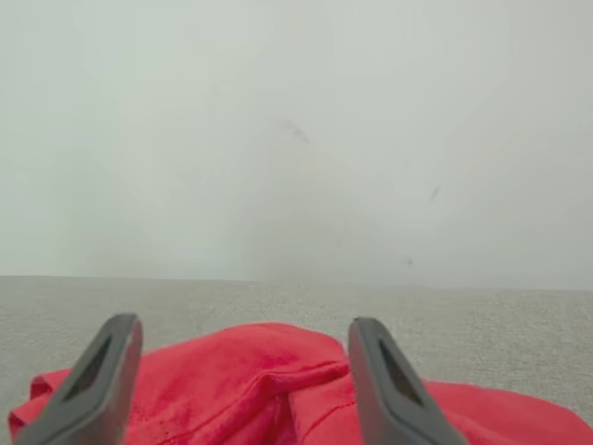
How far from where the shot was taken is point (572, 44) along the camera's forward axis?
0.550 metres

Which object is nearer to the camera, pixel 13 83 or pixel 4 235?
pixel 13 83

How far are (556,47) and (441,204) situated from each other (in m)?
0.186

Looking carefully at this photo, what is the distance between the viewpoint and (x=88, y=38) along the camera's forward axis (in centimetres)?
69.2

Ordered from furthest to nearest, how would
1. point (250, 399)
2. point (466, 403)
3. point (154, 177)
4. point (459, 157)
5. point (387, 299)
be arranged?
point (154, 177), point (459, 157), point (387, 299), point (466, 403), point (250, 399)

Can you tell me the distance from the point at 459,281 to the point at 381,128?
0.682 ft

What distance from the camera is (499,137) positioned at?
593 millimetres

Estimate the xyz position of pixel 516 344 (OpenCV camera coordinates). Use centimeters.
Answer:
(12.4, 6.9, 30.2)

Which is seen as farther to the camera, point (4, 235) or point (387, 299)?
point (4, 235)

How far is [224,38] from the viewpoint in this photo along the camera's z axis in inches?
25.33

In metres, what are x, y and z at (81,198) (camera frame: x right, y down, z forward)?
(-0.324, -0.037, 0.782)

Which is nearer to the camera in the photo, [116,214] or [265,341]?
[265,341]

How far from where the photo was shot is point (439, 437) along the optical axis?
74 mm

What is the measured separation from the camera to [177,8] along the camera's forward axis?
25.54 inches

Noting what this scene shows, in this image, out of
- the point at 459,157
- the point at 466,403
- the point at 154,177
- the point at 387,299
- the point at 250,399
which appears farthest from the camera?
the point at 154,177

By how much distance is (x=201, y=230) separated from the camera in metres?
0.739

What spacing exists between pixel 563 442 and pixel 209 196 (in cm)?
58.2

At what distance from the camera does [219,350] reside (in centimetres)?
18.9

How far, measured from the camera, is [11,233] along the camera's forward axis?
85.0 centimetres

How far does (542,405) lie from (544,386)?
5.3 cm

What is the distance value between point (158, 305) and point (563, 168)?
1.456 ft

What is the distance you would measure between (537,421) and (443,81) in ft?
1.491

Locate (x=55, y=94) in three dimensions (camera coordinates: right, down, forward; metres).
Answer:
(-0.334, -0.177, 0.734)
